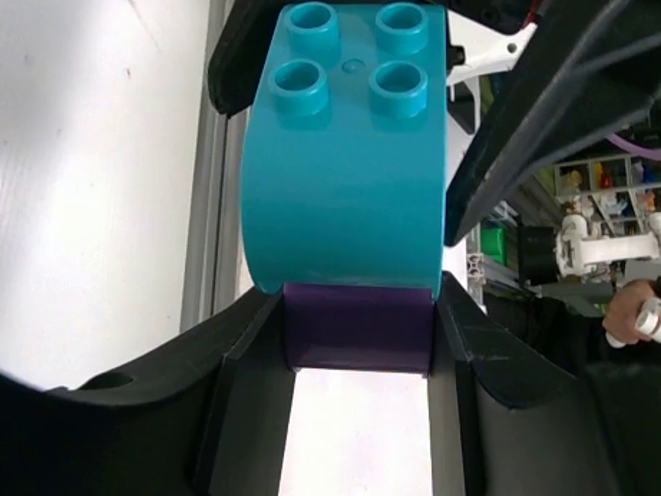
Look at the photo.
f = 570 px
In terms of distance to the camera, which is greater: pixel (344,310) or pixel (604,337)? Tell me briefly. It's pixel (604,337).
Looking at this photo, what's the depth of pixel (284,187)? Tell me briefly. Roughly 8.8cm from the viewpoint.
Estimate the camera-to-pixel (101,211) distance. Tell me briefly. 32.8cm or so.
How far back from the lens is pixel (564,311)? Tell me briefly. The depth is 105.4cm.
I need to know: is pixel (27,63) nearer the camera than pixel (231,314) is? no
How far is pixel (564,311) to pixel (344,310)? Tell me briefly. Straight line: 105.1cm.
